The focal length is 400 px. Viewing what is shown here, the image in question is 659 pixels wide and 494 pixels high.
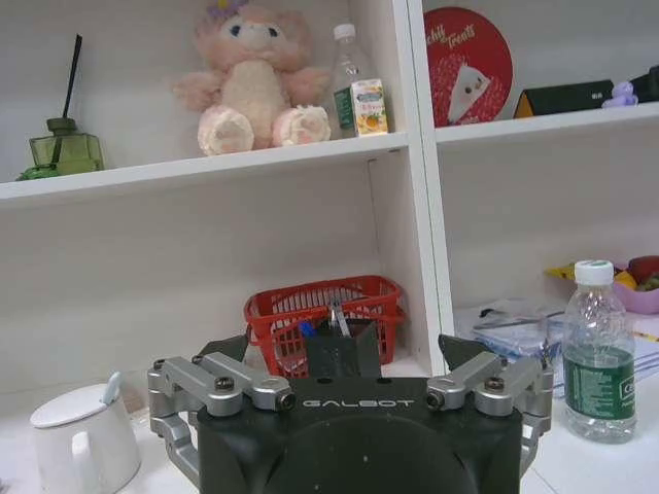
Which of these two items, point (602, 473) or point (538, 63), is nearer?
point (602, 473)

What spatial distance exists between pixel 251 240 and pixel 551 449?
1.801 ft

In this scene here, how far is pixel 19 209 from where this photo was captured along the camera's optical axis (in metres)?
0.665

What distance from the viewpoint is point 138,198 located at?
2.352ft

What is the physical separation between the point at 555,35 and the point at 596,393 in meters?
0.699

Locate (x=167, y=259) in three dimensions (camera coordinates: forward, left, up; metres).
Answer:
(0.736, 0.286, -0.017)

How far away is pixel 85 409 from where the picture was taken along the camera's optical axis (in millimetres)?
411

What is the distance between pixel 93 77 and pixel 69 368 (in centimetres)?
52.5

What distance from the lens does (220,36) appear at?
619 mm

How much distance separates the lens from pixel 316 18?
2.331 ft

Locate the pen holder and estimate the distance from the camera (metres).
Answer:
(343,355), 0.479 metres

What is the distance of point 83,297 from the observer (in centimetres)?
72.7

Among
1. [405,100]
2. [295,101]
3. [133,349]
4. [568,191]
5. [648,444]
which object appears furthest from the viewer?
[568,191]

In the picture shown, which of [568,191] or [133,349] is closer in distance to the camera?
[133,349]

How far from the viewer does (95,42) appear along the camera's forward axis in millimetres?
676

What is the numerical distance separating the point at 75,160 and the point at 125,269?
202 mm

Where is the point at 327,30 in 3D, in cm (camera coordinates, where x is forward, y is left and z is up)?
(71.2, -0.8, 39.2)

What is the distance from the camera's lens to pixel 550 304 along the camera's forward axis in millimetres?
795
